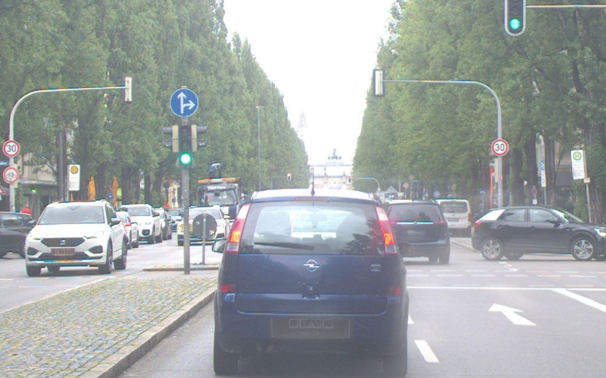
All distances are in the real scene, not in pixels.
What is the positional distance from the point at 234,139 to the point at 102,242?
4.17m

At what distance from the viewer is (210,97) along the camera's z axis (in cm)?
3957

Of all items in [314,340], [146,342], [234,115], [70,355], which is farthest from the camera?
[234,115]

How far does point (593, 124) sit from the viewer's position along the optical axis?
76.3m

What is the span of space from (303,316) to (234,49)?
24551 mm

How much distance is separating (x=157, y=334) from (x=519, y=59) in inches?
2379

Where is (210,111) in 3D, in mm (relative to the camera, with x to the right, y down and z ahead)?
(-1932, -1606, 39624)

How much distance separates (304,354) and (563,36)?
62870 mm

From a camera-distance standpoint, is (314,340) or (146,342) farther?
(146,342)

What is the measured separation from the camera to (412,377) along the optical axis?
15.7m

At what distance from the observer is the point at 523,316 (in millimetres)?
25006

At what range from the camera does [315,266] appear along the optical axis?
1540 cm

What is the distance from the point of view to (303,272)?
1532 centimetres

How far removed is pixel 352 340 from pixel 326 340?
21 centimetres

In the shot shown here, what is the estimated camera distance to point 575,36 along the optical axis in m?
74.2

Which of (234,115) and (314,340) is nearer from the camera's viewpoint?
(314,340)

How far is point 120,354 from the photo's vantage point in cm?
1682

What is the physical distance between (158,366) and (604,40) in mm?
58983

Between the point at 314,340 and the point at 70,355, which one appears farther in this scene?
the point at 70,355

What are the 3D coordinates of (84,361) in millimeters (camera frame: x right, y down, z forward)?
(-1864, 1456, 16028)

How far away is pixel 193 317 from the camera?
22.2 meters

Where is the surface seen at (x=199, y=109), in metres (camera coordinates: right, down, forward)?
(-2.16, -1.65, 39.54)

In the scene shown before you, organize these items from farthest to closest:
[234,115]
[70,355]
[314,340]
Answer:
[234,115] > [70,355] > [314,340]
